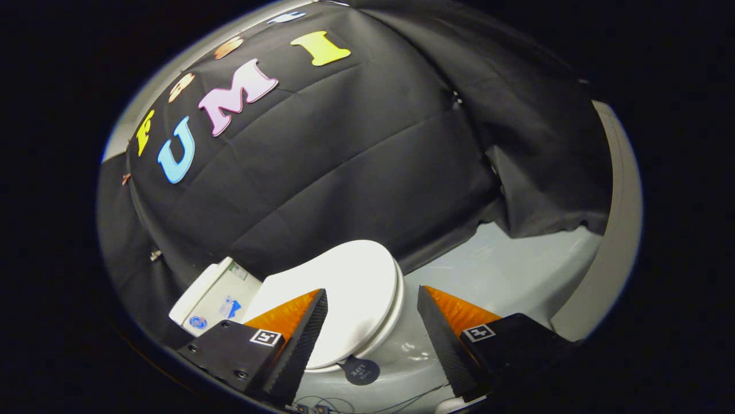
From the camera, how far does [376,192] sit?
0.691 metres

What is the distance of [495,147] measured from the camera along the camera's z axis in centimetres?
59.2

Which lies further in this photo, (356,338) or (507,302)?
(507,302)

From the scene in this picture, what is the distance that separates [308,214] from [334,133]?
0.355 metres

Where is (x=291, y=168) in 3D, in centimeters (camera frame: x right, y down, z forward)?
(-29.2, -19.0, 62.1)

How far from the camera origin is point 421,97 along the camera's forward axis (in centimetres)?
57.0

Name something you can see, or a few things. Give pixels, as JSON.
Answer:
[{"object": "white tank", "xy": [215, 296]}]

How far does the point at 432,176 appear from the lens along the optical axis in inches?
27.35

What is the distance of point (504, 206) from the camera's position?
73.6 centimetres

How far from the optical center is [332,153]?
2.039 feet

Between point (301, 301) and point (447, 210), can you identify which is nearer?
point (301, 301)

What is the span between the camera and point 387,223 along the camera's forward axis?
0.741 meters

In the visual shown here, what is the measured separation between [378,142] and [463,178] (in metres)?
0.389

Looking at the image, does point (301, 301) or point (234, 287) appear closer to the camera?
point (301, 301)

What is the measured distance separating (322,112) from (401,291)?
664mm

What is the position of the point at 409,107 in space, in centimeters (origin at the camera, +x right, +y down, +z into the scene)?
(13.6, -45.4, 58.5)

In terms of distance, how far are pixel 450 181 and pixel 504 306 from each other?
0.576 metres

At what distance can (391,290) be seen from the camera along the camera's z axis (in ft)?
0.706
